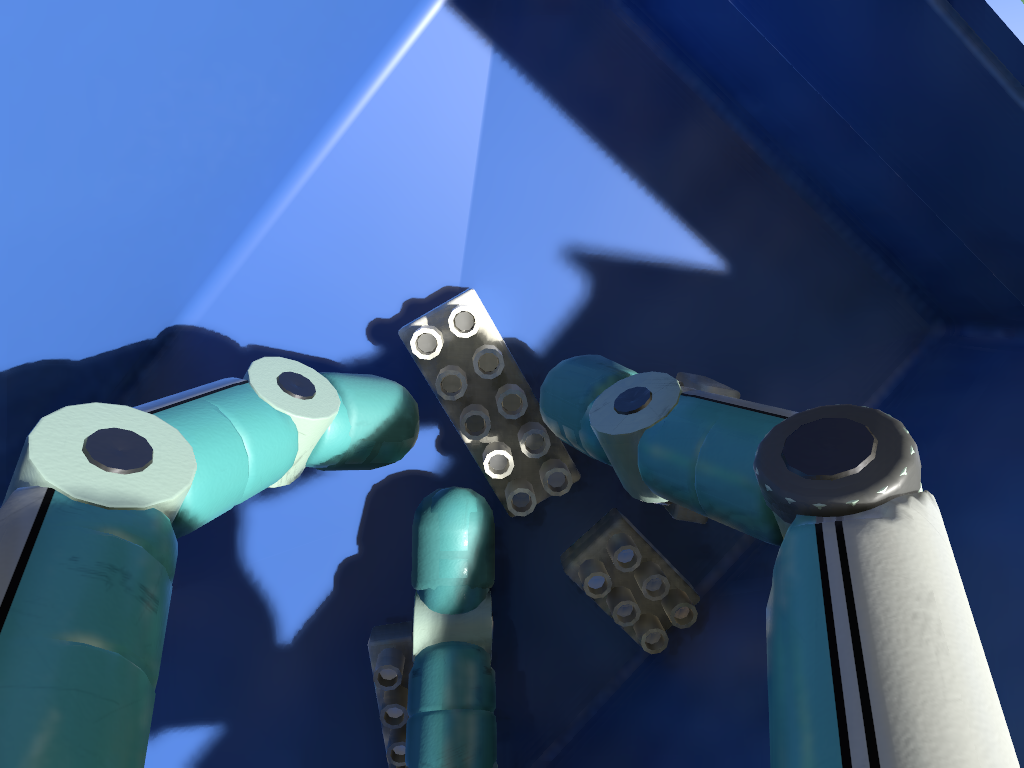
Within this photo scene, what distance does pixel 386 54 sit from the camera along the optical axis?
0.130 metres

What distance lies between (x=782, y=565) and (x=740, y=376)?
8.8cm

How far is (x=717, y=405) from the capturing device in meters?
0.094

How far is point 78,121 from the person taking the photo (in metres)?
0.069

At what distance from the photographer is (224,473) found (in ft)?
0.278

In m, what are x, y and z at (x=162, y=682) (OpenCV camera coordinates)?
(-0.086, 0.073, 0.154)

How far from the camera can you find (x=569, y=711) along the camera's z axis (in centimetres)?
16.4

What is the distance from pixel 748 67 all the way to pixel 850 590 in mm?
101

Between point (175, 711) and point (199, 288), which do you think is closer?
point (199, 288)

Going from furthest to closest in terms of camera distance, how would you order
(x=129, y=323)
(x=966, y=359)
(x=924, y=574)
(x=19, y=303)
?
(x=966, y=359) > (x=129, y=323) > (x=19, y=303) > (x=924, y=574)

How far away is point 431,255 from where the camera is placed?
140 millimetres

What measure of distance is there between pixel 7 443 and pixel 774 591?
12.4 cm

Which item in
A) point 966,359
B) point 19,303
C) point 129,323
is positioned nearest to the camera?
point 19,303

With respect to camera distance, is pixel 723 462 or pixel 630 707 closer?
pixel 723 462

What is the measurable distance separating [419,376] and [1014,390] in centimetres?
12.2

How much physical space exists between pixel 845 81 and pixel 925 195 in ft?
0.090

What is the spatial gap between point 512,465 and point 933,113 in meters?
0.095

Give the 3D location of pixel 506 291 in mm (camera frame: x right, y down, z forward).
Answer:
(-1, -21, 143)

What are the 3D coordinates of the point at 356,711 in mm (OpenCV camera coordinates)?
(-39, 83, 159)

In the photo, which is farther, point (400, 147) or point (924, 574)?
point (400, 147)

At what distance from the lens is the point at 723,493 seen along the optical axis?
8.5 centimetres

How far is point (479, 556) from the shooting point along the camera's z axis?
0.434ft

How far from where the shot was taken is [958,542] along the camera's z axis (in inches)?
4.45
